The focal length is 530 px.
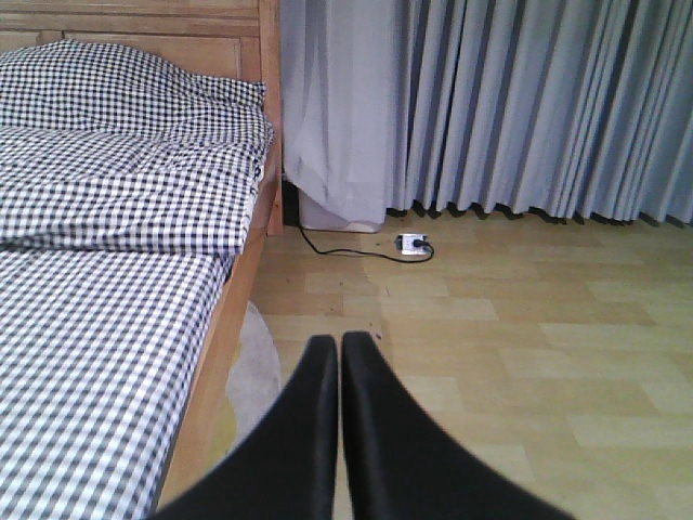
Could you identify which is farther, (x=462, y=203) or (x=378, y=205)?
(x=462, y=203)

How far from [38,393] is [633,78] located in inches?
86.78

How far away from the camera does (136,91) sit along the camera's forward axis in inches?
63.91

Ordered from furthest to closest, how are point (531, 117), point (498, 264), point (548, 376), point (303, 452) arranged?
point (531, 117)
point (498, 264)
point (548, 376)
point (303, 452)

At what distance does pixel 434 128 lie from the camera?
214.5 centimetres

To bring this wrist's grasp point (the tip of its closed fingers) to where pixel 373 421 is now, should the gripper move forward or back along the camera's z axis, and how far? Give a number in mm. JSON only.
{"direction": "back", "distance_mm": 39}

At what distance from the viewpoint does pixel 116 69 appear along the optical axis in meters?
1.640

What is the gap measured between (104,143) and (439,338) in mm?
1060

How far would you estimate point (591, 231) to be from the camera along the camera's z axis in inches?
89.31

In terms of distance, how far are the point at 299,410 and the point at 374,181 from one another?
1.997m

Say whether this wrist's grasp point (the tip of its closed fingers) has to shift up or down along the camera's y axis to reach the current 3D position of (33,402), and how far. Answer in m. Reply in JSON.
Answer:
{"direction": "down", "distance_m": 0.179}

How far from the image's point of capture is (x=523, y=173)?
7.306 feet

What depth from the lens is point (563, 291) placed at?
73.18 inches

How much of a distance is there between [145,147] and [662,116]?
1.938m

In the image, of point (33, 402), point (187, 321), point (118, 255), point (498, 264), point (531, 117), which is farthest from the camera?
point (531, 117)

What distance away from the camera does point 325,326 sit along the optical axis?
5.357ft

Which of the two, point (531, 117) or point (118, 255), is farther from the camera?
point (531, 117)

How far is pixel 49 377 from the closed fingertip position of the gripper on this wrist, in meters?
0.734

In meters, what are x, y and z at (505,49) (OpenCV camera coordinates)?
(0.643, -0.712, 2.032)

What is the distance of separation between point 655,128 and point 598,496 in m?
1.545

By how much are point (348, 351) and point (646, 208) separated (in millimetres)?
2602

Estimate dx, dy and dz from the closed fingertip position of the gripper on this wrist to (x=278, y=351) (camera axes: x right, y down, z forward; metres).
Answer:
(-0.157, 0.292, 1.406)

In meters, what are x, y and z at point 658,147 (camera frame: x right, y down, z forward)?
(1.311, -0.366, 2.186)

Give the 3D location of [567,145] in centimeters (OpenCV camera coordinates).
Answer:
(93.1, -36.9, 215.2)

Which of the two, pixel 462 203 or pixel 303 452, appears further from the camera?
pixel 462 203

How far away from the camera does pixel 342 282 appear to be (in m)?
1.854

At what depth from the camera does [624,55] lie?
6.596 feet
